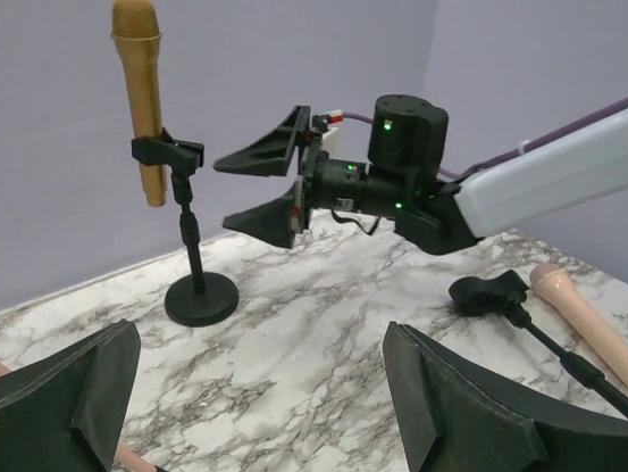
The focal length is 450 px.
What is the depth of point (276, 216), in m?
0.523
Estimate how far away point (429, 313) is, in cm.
64.2
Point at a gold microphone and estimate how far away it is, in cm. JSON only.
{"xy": [136, 33], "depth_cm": 43.2}
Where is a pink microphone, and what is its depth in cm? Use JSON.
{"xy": [553, 284], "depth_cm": 63.1}
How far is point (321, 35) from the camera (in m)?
0.726
